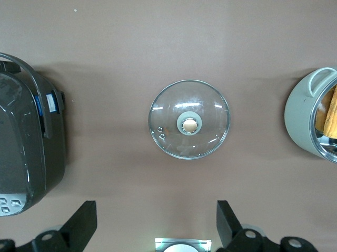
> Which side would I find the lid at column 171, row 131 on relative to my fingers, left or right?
Right
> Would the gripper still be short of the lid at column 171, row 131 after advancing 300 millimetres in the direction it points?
Yes
